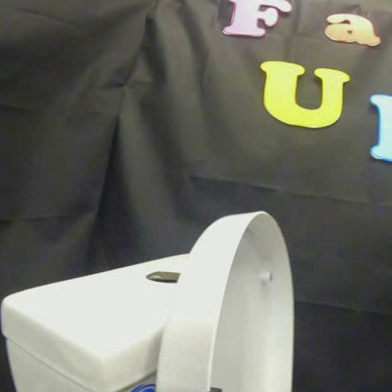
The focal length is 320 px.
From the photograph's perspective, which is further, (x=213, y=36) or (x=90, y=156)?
(x=213, y=36)

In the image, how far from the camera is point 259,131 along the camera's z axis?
1.139m

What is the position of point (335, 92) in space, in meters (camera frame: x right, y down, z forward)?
(0.526, -0.493, 1.116)

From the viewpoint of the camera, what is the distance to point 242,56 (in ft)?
4.101

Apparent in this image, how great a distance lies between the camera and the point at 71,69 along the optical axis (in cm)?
103.8

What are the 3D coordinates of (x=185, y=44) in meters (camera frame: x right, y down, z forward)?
(-0.052, -0.816, 1.323)

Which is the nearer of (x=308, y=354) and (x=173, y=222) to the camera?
(x=308, y=354)

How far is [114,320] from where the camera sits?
7.03 inches

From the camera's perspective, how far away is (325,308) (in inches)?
35.43

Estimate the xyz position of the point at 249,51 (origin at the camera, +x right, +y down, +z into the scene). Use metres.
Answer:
(0.216, -0.744, 1.257)

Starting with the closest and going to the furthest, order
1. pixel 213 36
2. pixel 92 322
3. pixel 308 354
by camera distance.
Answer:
pixel 92 322 < pixel 308 354 < pixel 213 36

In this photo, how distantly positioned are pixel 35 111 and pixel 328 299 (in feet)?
3.841

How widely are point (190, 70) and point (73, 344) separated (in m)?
1.320

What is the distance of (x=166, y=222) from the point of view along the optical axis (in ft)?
3.672

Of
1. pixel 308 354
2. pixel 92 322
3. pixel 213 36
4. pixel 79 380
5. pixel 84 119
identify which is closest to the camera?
pixel 79 380

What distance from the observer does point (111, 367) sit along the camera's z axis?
14.2 cm

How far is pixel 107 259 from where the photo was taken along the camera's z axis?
111.7 centimetres

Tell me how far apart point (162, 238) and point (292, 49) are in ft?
3.526

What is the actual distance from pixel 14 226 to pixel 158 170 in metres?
0.558

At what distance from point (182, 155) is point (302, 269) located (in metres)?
0.618

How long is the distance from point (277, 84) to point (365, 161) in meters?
0.483

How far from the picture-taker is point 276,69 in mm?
1203
